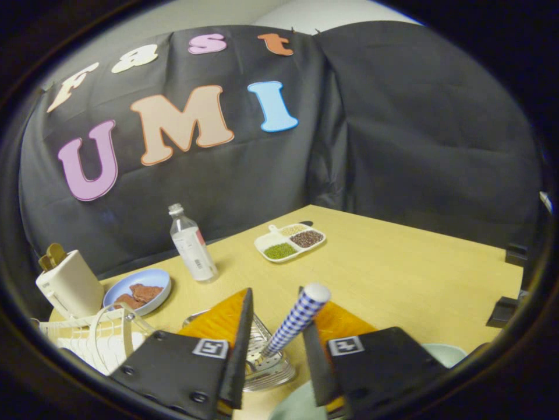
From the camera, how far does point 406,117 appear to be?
0.645m

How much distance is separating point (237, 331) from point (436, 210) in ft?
3.186

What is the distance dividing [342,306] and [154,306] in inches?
13.97

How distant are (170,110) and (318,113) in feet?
2.263

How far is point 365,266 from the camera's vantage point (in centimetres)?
33.7

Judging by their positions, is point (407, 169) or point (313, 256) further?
point (407, 169)

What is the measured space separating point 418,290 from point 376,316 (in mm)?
94

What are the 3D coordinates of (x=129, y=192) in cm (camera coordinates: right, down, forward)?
(-55.6, -8.2, 54.6)

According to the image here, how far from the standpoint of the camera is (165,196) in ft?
2.057

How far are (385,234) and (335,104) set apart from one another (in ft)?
2.905

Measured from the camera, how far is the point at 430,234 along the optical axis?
366mm

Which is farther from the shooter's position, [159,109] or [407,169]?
[407,169]

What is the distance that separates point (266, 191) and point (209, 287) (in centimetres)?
53.6

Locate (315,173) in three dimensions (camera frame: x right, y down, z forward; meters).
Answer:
(0.177, -0.204, 0.901)

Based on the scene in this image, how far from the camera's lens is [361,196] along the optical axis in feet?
3.426

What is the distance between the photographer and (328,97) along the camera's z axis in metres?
0.880

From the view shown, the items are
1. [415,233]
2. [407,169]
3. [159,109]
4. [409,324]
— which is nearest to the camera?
[409,324]

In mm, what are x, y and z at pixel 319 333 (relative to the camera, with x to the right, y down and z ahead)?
(21, 72, 77)

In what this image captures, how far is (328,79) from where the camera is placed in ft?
2.803

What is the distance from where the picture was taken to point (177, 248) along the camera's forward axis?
13.91 inches

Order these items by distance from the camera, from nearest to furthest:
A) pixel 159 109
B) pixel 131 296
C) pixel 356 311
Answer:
pixel 356 311
pixel 131 296
pixel 159 109

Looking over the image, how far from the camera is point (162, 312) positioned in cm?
27.9

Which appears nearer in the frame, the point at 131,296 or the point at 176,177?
the point at 131,296
